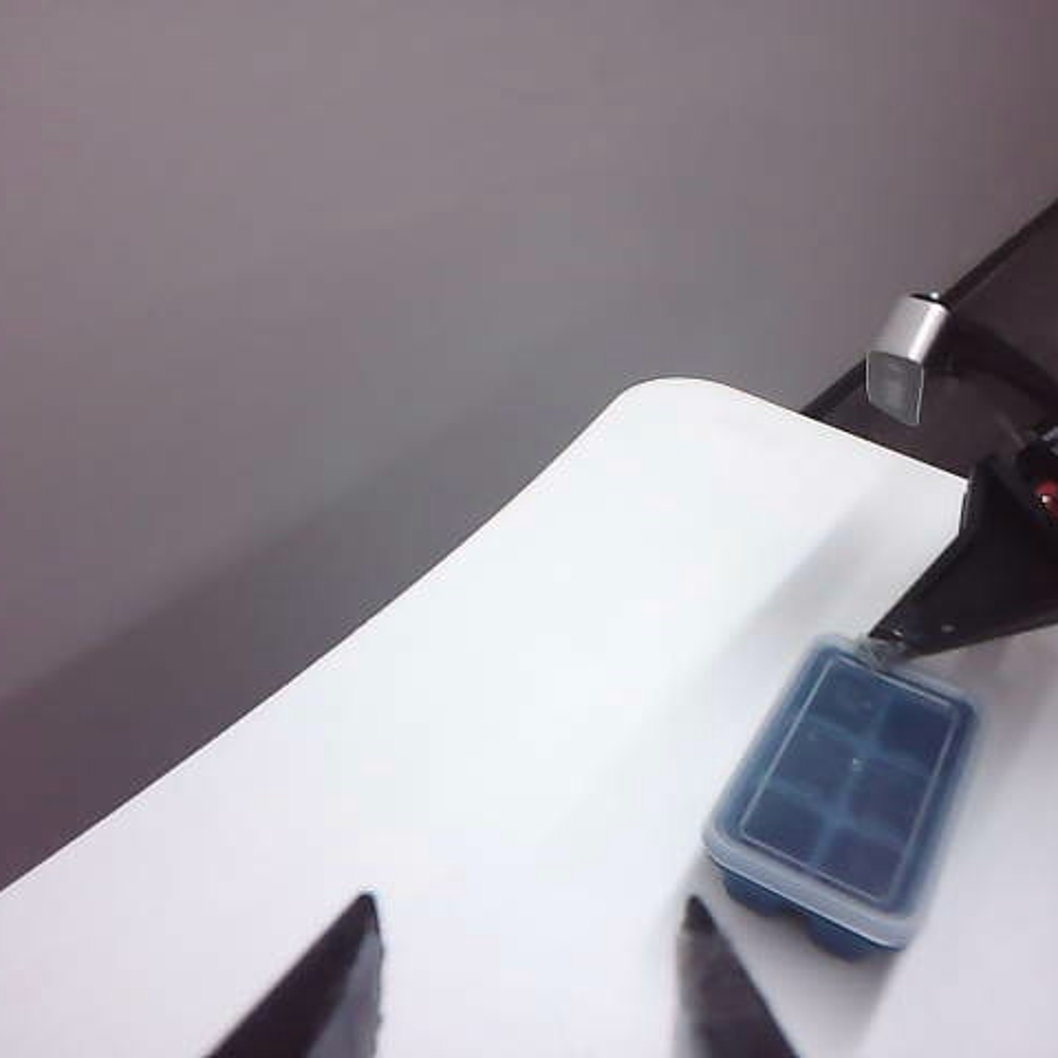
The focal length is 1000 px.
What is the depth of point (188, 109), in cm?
62.2
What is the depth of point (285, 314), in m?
0.75
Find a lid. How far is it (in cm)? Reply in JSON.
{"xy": [851, 761], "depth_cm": 34.0}
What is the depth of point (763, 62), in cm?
117.9
